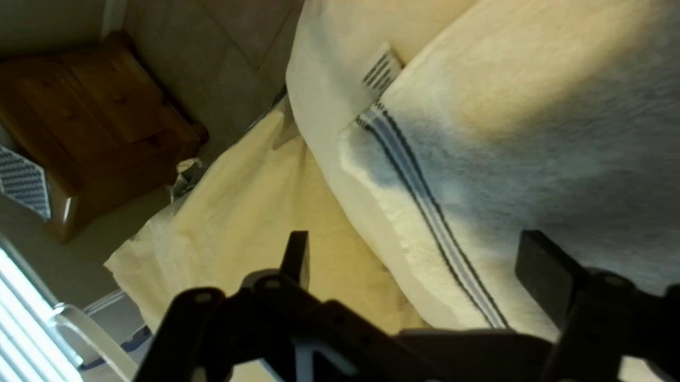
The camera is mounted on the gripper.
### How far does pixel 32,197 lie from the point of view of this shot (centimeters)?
149.1

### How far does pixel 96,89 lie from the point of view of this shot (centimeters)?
164.5

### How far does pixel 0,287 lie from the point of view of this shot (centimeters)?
153.0

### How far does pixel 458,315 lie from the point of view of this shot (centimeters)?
24.0

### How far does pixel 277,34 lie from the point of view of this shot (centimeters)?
141.1

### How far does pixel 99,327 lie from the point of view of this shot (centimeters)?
58.6

